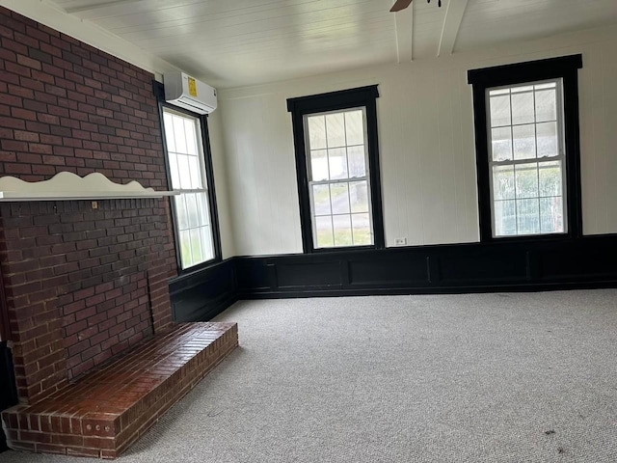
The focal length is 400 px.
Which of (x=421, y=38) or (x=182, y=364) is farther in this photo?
(x=421, y=38)

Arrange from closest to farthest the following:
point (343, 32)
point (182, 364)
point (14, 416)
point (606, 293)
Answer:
point (14, 416) < point (182, 364) < point (343, 32) < point (606, 293)

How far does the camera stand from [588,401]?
7.88 feet

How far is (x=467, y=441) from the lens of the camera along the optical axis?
2125mm

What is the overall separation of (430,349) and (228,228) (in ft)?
10.3

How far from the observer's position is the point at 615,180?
4543 mm

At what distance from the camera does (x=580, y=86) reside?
451 cm

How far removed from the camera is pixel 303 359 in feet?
11.1

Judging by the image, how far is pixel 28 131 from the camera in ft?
8.63

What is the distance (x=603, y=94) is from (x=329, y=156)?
3160 millimetres

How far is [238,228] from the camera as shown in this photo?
5.54m

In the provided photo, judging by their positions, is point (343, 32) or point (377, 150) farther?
point (377, 150)

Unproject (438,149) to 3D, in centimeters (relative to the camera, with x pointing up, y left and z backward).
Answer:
(100, -157, -488)

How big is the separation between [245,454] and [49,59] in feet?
9.53

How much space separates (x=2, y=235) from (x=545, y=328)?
4.19 m

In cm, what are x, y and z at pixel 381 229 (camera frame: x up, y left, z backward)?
(3, -92, -510)

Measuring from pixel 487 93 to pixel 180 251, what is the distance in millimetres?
3934

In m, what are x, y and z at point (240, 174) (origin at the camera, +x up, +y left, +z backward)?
(0.78, 0.92, -5.45)

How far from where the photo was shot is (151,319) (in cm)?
364

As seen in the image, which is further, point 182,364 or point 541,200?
point 541,200

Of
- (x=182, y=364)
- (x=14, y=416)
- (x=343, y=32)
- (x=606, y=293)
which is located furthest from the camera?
(x=606, y=293)

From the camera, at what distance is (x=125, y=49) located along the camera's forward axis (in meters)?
3.64

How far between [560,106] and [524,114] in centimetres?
38
